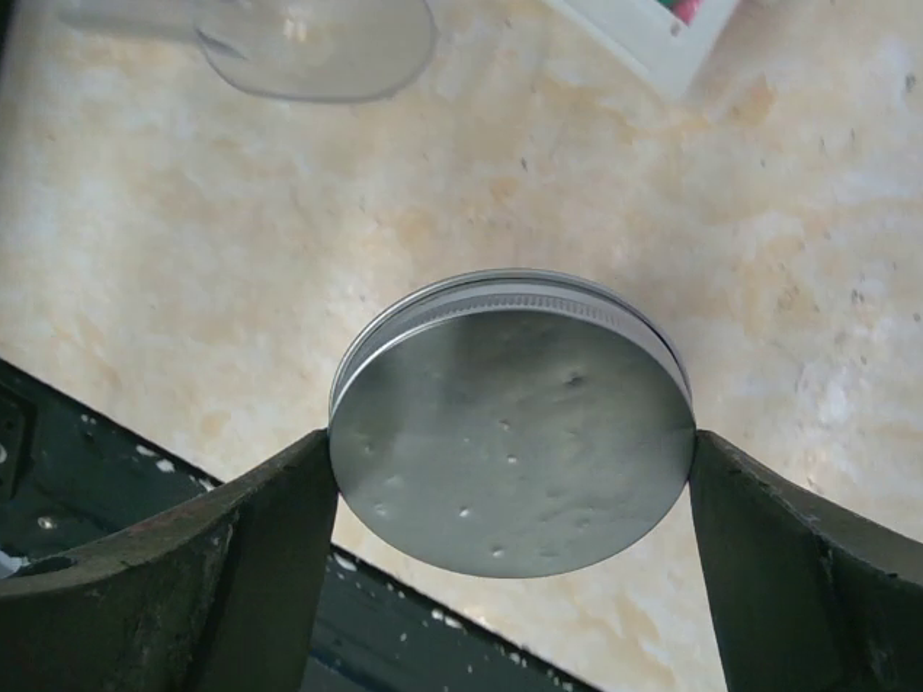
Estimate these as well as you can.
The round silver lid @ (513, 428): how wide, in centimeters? 7.6cm
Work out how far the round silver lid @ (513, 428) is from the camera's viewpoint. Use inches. 5.2in
